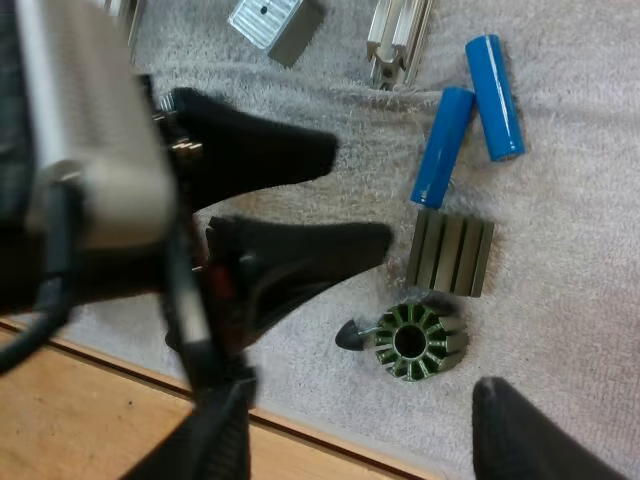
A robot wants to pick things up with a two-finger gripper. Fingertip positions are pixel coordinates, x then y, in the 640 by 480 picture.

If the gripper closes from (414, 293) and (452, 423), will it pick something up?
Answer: No

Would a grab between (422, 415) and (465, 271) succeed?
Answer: No

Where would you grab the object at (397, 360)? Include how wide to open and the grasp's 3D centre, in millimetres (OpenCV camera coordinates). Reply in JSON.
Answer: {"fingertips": [[364, 330], [497, 351]], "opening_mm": 75, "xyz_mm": [55, 50, 334]}

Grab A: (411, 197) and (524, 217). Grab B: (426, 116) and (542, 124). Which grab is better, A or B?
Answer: B

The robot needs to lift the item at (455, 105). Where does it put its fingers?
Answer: [[421, 118], [551, 145]]

